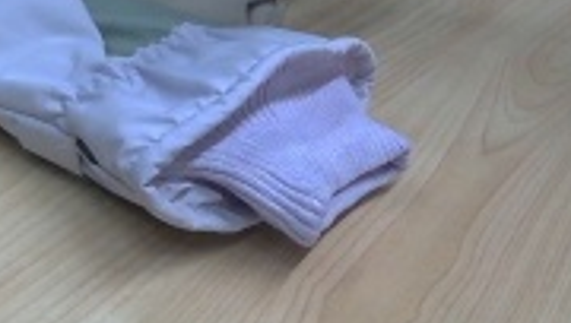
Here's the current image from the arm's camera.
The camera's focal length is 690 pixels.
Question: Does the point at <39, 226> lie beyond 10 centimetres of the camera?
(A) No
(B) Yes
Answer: B

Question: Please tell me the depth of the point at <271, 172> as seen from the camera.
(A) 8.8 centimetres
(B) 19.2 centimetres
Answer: B

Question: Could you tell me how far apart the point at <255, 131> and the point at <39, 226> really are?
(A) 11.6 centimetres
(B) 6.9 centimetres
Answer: B

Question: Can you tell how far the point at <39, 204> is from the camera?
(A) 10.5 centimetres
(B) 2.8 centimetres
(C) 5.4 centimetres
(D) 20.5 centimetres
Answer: D

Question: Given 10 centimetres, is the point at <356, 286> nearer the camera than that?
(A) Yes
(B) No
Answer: B

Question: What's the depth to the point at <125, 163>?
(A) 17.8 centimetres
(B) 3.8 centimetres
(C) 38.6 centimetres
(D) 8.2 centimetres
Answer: A

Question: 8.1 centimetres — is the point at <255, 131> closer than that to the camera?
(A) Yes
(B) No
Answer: B

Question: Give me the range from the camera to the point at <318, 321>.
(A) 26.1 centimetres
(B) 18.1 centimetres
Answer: B

